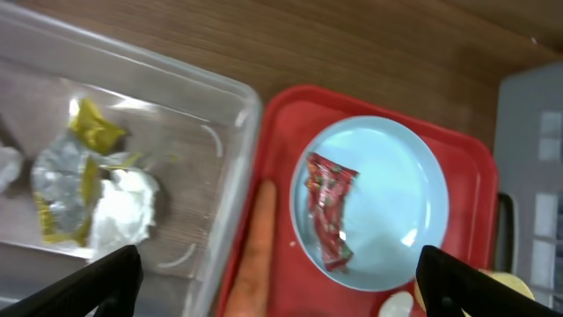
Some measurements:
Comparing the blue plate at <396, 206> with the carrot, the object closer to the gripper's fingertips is the carrot.
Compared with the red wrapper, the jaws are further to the left in the image.
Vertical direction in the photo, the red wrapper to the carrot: down.
